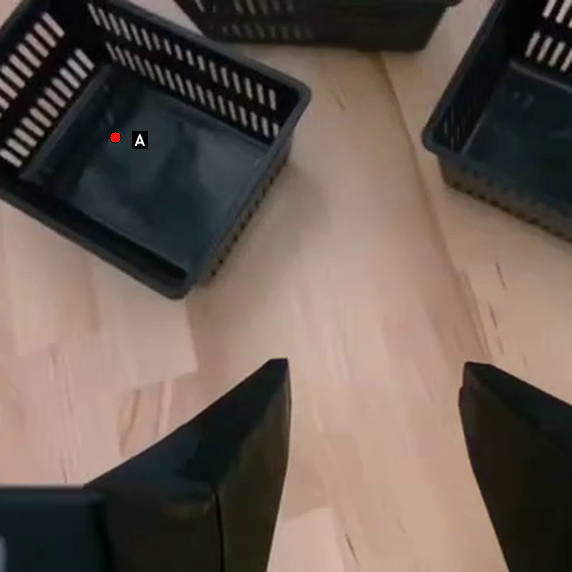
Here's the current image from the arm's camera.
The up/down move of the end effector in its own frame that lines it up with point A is 0.034 metres up.
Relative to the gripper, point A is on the left.
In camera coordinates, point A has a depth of 0.288 metres.
